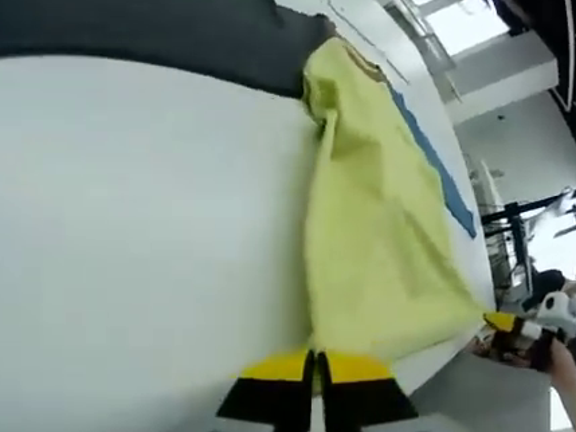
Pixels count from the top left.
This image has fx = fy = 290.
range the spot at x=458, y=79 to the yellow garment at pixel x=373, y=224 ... 4718mm
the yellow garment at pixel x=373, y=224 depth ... 227mm
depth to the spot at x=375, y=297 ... 195mm
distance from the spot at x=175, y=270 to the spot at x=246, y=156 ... 83mm
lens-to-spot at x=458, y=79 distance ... 3504mm
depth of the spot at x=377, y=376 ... 84mm
